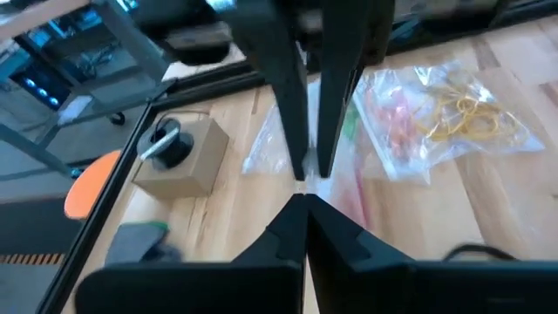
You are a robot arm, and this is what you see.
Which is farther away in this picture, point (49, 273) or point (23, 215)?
point (23, 215)

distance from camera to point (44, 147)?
roughly 181 cm

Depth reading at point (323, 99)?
roughly 12 cm

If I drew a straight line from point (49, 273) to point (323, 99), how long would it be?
roughly 210 cm

